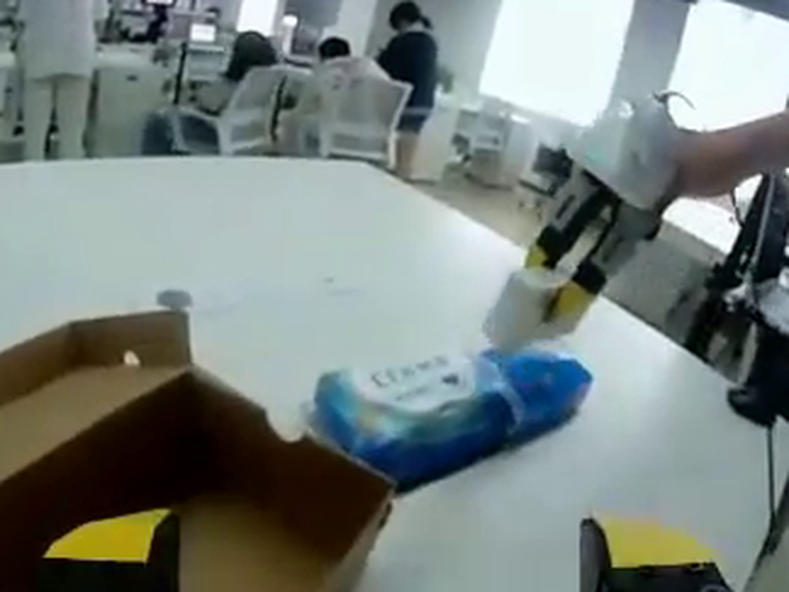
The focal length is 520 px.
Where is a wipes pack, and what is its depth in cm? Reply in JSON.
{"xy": [420, 420], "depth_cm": 37.0}
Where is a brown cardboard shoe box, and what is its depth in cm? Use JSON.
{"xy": [137, 427], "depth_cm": 28.6}
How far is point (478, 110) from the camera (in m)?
4.669
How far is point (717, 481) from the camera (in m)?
0.459
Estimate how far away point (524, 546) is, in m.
0.354
